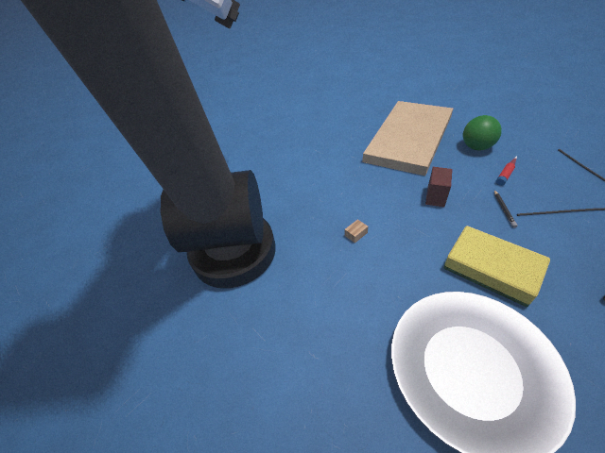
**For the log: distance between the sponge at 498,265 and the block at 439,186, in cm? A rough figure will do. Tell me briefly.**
roughly 16 cm

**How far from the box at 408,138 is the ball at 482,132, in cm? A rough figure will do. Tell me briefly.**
Best guess: 13 cm.

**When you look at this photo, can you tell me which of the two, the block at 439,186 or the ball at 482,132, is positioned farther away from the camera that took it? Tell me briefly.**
the ball

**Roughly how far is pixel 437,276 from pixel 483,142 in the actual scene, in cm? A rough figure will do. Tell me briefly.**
approx 32 cm

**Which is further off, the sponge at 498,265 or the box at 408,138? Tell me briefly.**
The box lies farther out.

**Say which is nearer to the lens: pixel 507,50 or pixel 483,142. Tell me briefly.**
Pixel 483,142 is nearer.

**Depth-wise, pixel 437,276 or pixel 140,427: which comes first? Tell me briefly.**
That's pixel 140,427.

